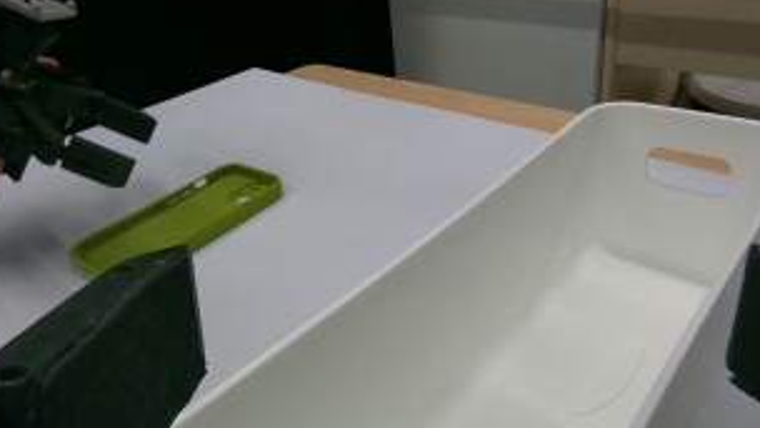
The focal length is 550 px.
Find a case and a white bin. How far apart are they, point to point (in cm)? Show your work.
Case: at (178, 219), depth ≈ 42.5 cm
White bin: at (536, 341), depth ≈ 27.4 cm
Offset across the image ≈ 25.4 cm
Depth offset = 42.5 − 27.4 = 15.1 cm
Total distance = √(offset across the image² + depth offset²) = √(25.4² + 15.1²) = 29.5 cm
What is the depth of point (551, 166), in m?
0.261
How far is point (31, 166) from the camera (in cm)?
54.9
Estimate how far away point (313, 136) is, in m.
0.535
